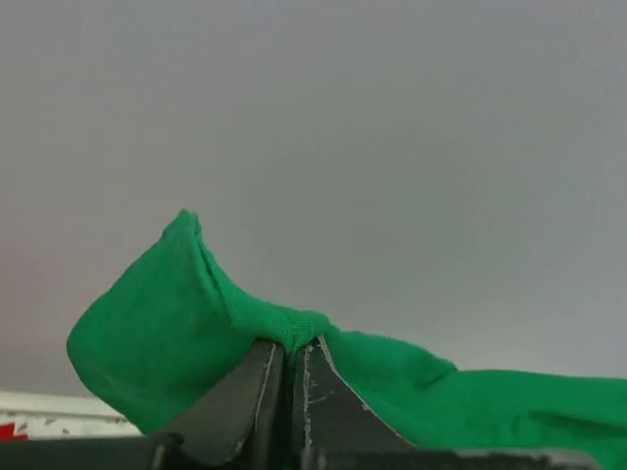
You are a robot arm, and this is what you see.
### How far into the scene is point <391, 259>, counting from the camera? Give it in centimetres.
approximately 47.3 cm

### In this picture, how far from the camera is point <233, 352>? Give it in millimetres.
approximately 141 mm

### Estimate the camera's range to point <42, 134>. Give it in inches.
approximately 13.3 in

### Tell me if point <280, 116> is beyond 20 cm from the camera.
yes

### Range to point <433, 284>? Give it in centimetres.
approximately 50.8 cm

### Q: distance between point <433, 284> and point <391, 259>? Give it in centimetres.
approximately 6.5 cm

